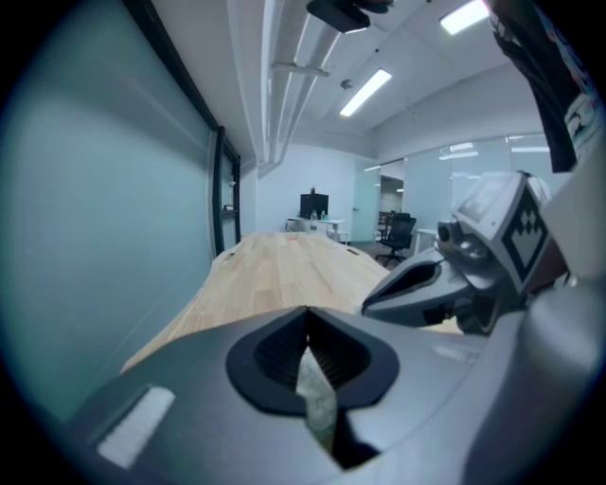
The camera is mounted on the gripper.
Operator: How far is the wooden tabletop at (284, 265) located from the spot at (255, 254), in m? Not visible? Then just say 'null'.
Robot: 0.22 m
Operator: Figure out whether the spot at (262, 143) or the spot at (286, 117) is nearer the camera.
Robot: The spot at (262, 143)
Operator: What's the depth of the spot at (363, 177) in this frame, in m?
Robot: 3.61 m
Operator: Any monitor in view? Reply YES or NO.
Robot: YES
